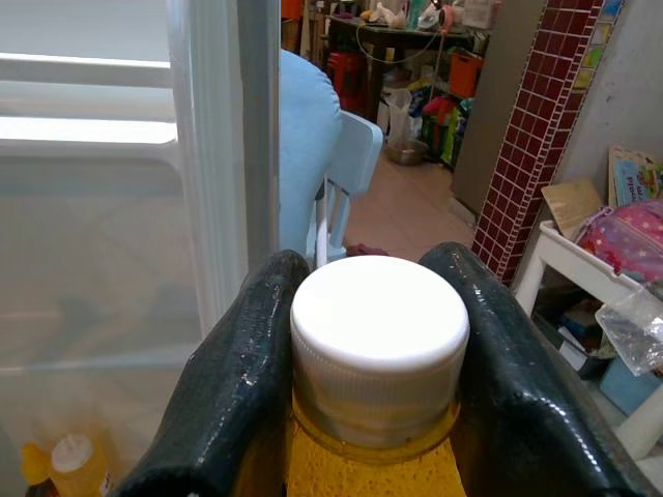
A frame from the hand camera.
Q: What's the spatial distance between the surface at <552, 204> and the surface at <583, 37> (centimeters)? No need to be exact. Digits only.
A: 40
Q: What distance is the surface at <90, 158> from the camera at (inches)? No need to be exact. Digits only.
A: 11
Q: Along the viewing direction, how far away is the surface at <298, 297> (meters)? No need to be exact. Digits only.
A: 0.07
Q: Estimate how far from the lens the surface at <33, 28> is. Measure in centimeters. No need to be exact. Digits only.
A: 29
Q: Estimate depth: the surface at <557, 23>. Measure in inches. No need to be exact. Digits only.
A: 40
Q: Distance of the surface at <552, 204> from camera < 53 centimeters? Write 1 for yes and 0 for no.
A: 0
